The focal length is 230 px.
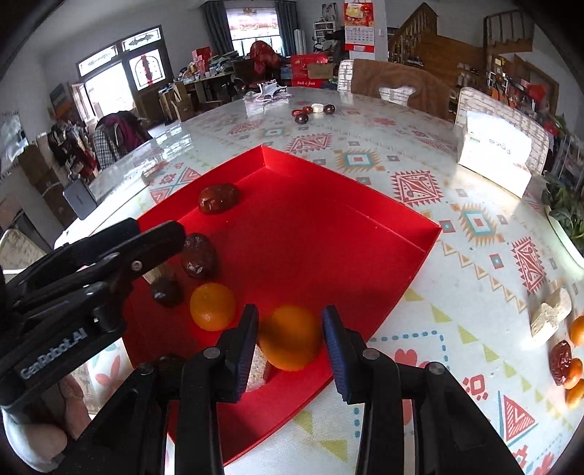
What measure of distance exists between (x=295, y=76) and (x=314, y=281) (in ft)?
9.579

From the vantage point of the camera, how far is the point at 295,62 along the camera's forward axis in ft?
6.461

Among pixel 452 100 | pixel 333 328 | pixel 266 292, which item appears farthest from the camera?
pixel 452 100

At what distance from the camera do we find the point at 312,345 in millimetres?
107

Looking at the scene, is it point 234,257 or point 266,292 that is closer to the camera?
point 266,292

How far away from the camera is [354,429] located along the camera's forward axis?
0.103 metres

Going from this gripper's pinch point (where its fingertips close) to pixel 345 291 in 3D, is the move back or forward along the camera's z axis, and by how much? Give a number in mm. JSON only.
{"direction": "forward", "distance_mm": 36}

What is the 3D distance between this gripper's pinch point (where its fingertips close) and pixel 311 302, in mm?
36

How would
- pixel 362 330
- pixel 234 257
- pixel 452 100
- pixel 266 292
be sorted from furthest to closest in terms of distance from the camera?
pixel 452 100, pixel 234 257, pixel 266 292, pixel 362 330

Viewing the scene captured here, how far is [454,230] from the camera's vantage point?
19.1 cm

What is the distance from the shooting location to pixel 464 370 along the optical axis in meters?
0.109

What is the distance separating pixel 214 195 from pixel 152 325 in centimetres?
14.2

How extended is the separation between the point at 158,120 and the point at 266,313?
5.212m

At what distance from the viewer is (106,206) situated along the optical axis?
277mm

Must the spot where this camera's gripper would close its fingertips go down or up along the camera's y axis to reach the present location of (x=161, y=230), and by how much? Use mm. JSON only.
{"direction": "up", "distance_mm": 48}

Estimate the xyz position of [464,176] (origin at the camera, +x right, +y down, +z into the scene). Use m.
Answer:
(0.272, -0.118, 0.253)

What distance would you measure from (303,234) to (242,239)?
0.186 ft

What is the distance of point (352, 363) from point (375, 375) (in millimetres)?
11

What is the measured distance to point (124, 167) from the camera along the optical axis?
1.402 ft

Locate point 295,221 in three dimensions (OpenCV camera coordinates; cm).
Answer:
(0.7, -3.0, 21.6)

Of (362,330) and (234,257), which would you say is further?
(234,257)

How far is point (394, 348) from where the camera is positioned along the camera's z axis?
134 mm

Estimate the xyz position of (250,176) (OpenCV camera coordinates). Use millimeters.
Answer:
(-50, -99, 279)

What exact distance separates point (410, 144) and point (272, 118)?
308 mm

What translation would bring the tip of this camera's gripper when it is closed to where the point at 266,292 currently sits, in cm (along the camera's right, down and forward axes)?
(-1.8, -0.5, 4.2)

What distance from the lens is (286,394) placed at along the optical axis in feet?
0.399

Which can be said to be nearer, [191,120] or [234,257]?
[234,257]
